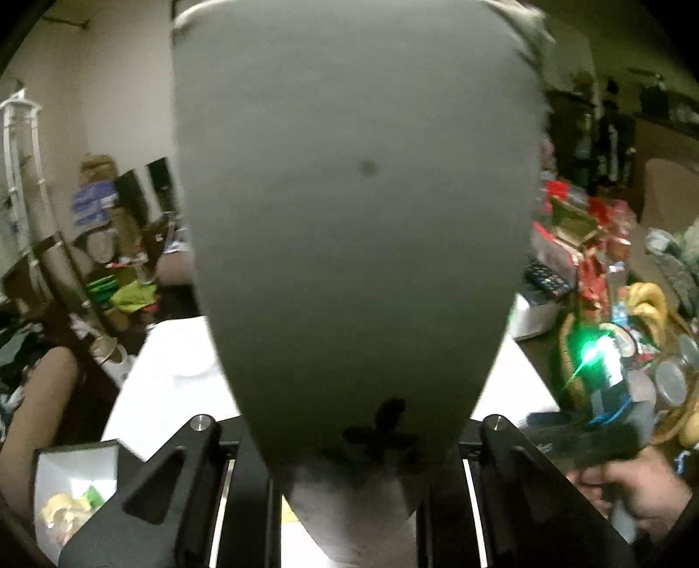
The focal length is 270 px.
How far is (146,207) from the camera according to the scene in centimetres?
153.5

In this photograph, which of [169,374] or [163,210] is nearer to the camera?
[169,374]

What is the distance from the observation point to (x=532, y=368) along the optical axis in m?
0.36

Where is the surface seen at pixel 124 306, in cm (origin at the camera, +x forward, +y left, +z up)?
(110.2, 121.9, -13.2)

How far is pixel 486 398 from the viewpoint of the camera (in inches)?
13.53

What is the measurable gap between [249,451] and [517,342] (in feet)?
1.64

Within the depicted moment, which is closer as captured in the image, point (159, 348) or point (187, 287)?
point (159, 348)

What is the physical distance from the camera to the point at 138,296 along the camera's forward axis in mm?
1118

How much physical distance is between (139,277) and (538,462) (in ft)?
5.07

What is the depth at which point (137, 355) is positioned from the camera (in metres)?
1.09

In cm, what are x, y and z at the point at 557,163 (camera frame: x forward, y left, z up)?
(163.9, -181.7, 102.4)

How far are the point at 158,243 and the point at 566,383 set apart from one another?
1518 millimetres

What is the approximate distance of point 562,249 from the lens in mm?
361

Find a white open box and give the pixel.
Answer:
(74, 472)

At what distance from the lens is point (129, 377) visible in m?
0.45

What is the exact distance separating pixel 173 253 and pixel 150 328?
1.946 ft

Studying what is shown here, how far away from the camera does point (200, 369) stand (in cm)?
46.7

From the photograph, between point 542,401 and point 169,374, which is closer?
point 542,401
